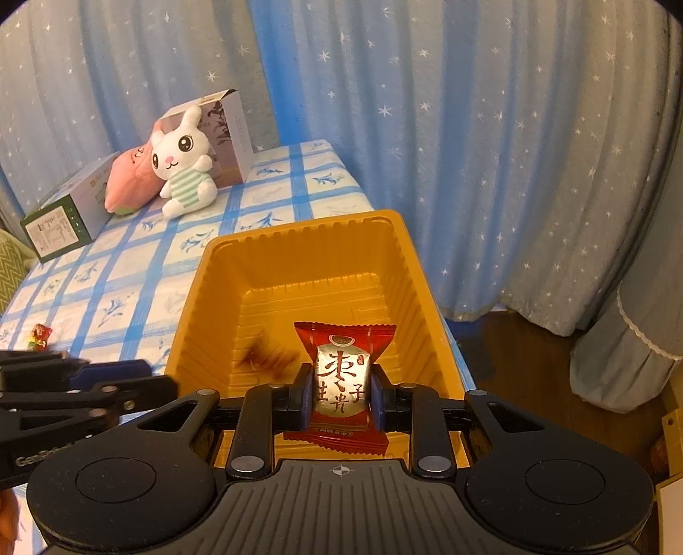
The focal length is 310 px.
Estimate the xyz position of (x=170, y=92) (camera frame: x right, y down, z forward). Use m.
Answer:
(-0.462, -0.554, 0.655)

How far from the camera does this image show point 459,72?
0.56 metres

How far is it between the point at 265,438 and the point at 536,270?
3.908ft

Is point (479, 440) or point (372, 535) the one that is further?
point (479, 440)

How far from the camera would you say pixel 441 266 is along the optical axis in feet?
3.23

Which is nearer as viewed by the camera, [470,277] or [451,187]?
[451,187]

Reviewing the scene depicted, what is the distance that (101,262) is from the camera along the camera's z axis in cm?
46.6

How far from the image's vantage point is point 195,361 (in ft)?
0.81

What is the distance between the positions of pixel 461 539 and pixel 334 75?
796 millimetres

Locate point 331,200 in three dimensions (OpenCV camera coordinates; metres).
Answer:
(-0.014, -0.149, 0.487)

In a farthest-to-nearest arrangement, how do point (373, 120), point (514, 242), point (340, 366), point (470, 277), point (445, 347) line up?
point (470, 277), point (514, 242), point (373, 120), point (445, 347), point (340, 366)

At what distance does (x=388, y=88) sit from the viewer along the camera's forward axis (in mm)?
620

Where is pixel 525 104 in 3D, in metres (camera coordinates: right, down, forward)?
(0.466, -0.482, 0.601)

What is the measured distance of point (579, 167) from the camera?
689 millimetres

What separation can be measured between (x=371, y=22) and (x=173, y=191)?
21.48 inches

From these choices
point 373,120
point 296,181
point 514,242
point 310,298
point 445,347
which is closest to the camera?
point 445,347

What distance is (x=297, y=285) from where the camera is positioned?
1.193ft

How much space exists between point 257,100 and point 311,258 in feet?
1.79

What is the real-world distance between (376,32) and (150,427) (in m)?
0.77

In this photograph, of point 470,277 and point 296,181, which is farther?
point 470,277

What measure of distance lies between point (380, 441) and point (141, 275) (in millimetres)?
445

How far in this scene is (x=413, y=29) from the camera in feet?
1.60

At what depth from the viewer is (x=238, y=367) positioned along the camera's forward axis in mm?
294
